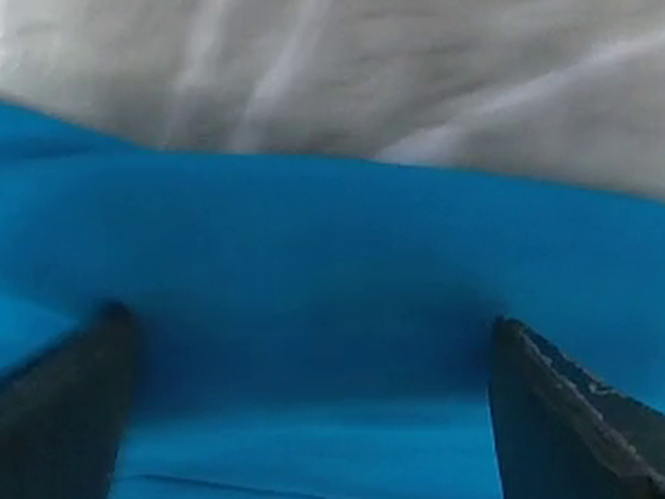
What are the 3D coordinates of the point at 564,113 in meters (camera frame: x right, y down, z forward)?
(0.039, -0.023, 0.143)

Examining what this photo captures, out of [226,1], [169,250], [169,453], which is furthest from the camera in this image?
[169,453]

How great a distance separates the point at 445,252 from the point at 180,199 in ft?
0.156

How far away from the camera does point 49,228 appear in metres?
0.142

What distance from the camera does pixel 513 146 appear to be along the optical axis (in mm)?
145

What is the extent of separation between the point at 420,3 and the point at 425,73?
0.037ft

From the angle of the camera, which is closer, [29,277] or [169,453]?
[29,277]

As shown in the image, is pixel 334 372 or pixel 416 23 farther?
pixel 334 372

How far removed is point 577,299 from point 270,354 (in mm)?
58

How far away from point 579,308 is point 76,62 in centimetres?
9.9

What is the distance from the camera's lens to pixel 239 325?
156 millimetres

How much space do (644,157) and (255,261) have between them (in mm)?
70

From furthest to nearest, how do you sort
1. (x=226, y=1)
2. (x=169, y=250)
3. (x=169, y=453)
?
(x=169, y=453) > (x=169, y=250) > (x=226, y=1)

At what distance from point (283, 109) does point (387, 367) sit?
0.055 m

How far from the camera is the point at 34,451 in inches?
4.17

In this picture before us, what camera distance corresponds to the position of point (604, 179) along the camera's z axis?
0.151 m

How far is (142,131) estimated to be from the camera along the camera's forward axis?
0.446ft

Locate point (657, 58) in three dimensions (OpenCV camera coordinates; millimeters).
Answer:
(53, -31, 140)

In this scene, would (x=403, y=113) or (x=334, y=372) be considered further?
(x=334, y=372)

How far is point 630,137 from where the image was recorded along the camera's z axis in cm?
14.7

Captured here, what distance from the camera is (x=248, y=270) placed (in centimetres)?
15.1

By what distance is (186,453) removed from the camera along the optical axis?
0.169 meters

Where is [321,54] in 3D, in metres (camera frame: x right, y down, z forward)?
(-0.002, -0.030, 0.133)
